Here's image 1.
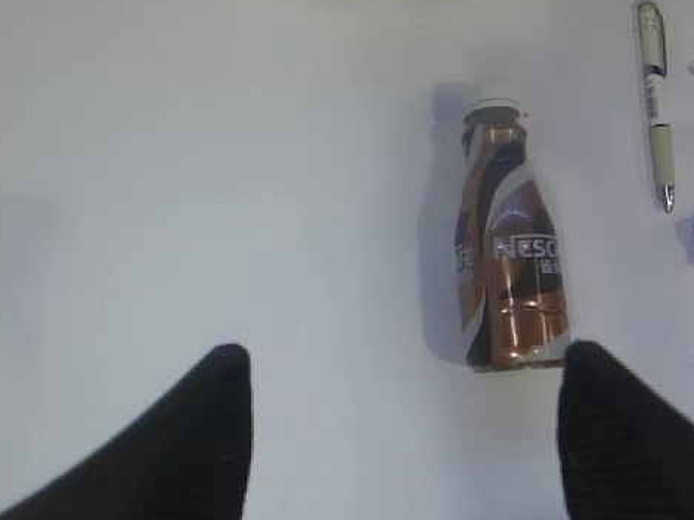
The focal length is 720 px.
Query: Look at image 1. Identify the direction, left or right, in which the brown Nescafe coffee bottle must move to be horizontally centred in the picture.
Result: left
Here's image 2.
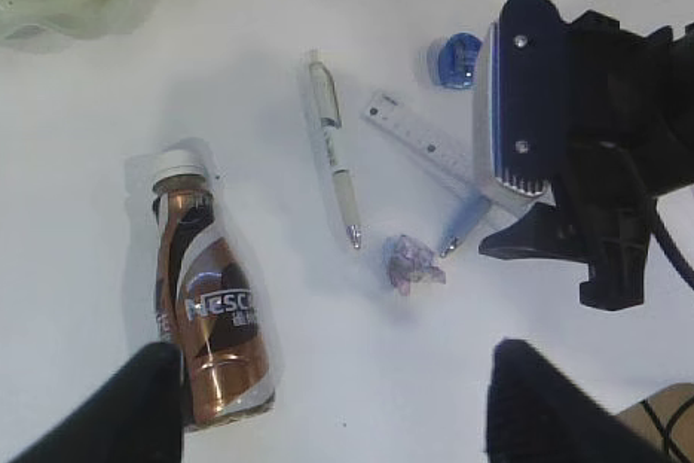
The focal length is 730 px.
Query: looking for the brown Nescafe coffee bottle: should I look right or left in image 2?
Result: left
